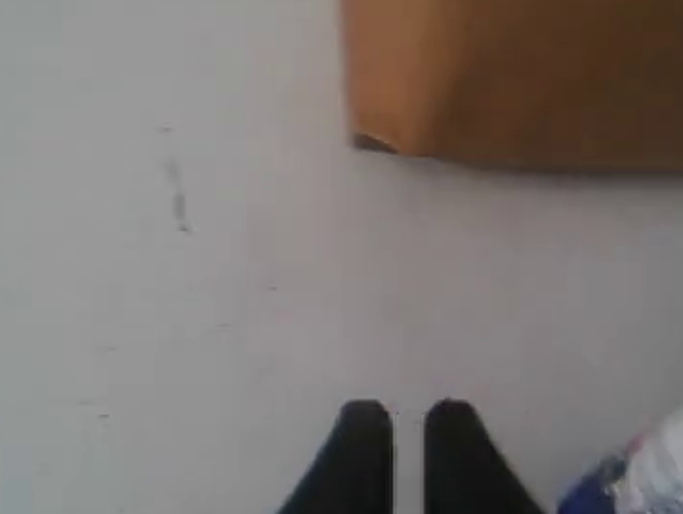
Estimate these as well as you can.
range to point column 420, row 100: 29.1 centimeters.
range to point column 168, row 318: 28.6 centimeters.
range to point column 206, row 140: 32.0 centimeters.
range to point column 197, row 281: 29.4 centimeters.
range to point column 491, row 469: 9.7 centimeters.
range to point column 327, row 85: 34.1 centimeters.
